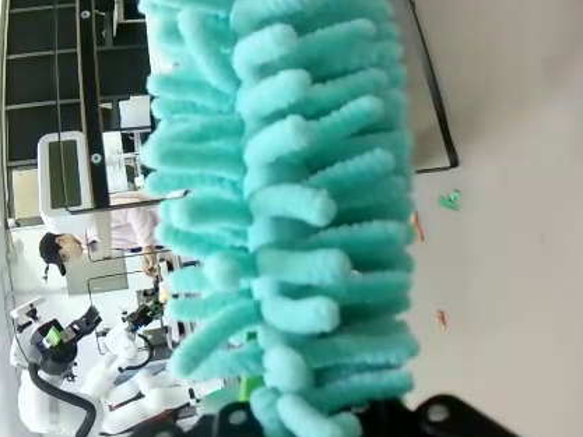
What's the distance from my viewpoint to point <257, 231>?
Answer:
10.5 cm
From this vantage point, how far off is the teal fluffy duster seen at <271, 133>?
Answer:
10.0 cm
How far is it from point <298, 214> over to the teal fluffy duster seen at <271, 133>?
Answer:
1.7 cm
I'd like the distance from the camera to point <6, 13>.
Answer:
493.0 cm
From this vantage point, how far off is point <298, 214>?
Answer:
9.9 cm
Which sits in front relative to the camera, point <30, 148> or point <323, 28>?
Answer:
Point <323, 28>
